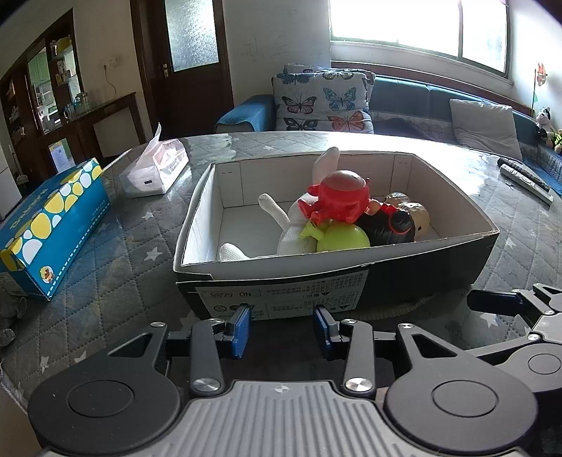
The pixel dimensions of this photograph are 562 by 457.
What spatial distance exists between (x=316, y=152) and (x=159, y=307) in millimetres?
261

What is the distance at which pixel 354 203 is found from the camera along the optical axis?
0.221 metres

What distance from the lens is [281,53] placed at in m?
1.548

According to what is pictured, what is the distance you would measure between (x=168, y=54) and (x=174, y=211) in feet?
7.993

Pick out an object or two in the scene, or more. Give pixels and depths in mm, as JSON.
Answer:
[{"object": "butterfly cushion", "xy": [323, 98], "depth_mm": 1409}, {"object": "red toy", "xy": [341, 200], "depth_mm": 221}, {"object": "white woven toy", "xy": [281, 218], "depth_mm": 247}, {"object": "white tissue pack", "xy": [155, 169], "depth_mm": 372}, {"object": "green toy", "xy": [342, 239], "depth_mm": 220}]

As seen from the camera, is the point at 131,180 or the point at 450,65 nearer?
the point at 131,180

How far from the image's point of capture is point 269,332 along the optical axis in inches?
8.41

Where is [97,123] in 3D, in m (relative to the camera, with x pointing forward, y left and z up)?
(1.979, 1.932, 1.281)

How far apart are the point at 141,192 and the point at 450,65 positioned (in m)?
2.804

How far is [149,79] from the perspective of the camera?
1.778m

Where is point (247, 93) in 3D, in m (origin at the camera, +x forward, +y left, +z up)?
(1.788, 0.287, 1.209)

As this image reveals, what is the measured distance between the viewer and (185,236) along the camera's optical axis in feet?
0.663

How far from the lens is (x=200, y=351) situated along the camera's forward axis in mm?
78

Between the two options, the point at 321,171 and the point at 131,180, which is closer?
the point at 321,171

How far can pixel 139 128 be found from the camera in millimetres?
2041

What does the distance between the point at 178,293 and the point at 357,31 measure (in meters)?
2.766

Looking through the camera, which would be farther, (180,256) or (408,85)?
(408,85)

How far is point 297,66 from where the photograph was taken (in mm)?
1457
